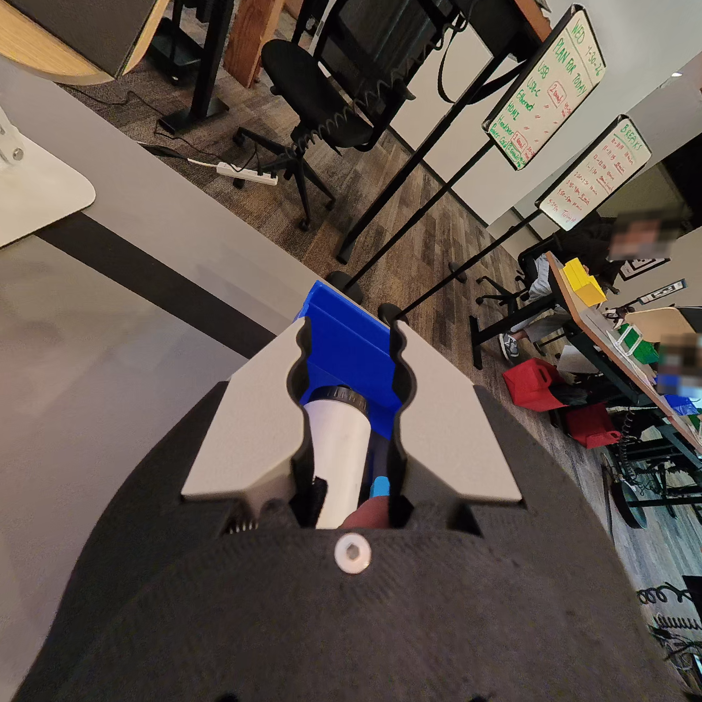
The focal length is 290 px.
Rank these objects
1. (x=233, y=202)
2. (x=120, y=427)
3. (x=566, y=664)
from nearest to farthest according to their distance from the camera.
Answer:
1. (x=566, y=664)
2. (x=120, y=427)
3. (x=233, y=202)

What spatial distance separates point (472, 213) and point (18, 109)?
478.2 cm

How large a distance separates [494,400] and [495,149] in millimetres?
4542

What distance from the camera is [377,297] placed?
6.053ft

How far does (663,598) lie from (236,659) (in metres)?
1.821

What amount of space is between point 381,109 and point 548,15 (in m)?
2.848

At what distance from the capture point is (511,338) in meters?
2.598

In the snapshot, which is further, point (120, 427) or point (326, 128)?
point (326, 128)

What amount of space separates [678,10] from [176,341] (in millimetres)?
4849

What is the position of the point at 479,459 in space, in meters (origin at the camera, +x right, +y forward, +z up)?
(0.031, 0.070, -0.026)

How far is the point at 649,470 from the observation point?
301.4 cm

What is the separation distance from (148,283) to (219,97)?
6.960ft

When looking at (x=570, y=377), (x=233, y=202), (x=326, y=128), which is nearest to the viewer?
(x=326, y=128)

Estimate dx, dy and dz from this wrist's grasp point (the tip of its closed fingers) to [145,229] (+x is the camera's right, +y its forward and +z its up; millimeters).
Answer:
(-218, 159, 114)

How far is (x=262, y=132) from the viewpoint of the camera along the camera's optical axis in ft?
6.332

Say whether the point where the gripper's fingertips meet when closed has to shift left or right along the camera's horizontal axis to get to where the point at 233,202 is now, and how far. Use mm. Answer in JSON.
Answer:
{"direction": "left", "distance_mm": 588}

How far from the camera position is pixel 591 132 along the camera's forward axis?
328.4 centimetres

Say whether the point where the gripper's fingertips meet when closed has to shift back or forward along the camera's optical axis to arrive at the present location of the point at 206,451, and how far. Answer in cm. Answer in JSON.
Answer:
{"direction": "back", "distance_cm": 8.2}

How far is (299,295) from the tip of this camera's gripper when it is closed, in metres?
0.267

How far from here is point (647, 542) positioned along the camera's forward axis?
8.509 ft

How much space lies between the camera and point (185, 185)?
37.1 centimetres

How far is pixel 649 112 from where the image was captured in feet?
14.542

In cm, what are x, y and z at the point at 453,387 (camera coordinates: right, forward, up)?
(3.2, 9.1, -1.1)

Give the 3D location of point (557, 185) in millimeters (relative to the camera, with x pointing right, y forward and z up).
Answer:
(748, 1070, 602)

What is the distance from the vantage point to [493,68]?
121.7 cm

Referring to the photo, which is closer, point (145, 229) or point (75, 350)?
point (75, 350)

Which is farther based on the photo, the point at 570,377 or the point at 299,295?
the point at 570,377
